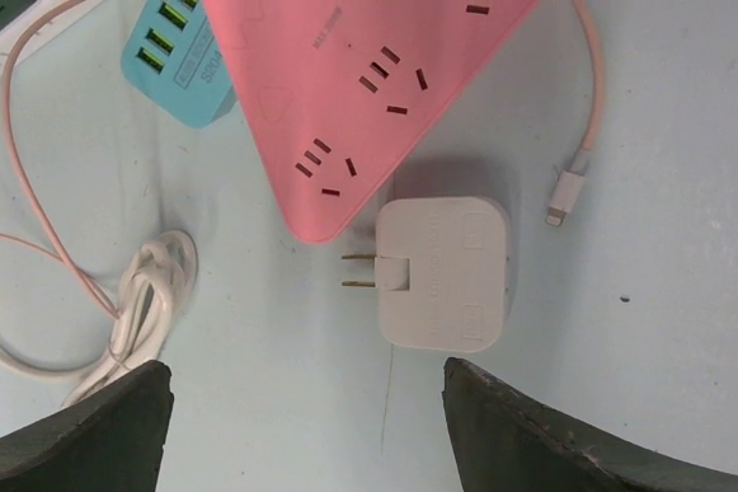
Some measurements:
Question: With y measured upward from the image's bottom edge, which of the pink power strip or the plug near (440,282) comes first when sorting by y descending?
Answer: the pink power strip

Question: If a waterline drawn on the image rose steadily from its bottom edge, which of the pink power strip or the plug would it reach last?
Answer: the pink power strip

